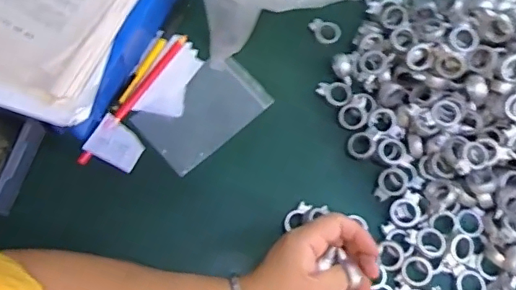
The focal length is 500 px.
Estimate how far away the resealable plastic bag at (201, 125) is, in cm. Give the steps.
Edge pixels: (154, 149), (248, 72)
Real size parallel to the image plane ≈ 12.4 cm
Size in the image = √((248 − 154)² + (149 − 72)²) = 122 px
Depth = focal length × real size / size in the image = 500 × 12.4 / 122 = 50.8 cm
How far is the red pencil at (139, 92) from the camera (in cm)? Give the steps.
Edge pixels: (185, 35), (79, 164)
Real size parallel to the image plane ≈ 16.9 cm
Size in the image = √((185 − 79)² + (164 − 35)²) = 167 px
Depth = focal length × real size / size in the image = 500 × 16.9 / 167 = 50.6 cm
